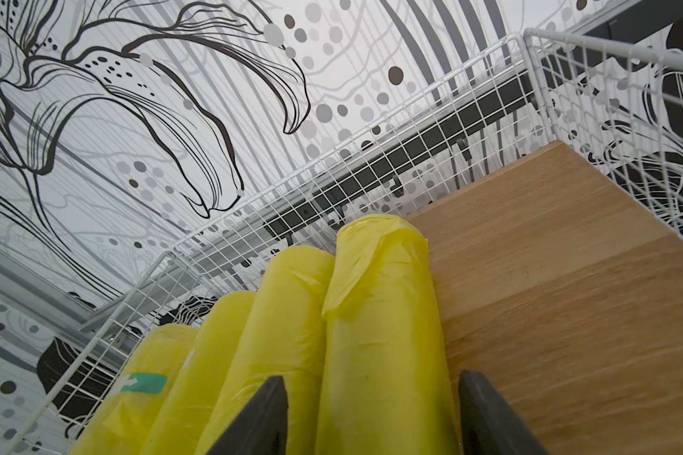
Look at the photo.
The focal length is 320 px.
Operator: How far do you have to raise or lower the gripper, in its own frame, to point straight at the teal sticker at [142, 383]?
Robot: It's 2.7 in down in the gripper's frame.
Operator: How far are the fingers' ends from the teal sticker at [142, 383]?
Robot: Looks like 5.8 in.
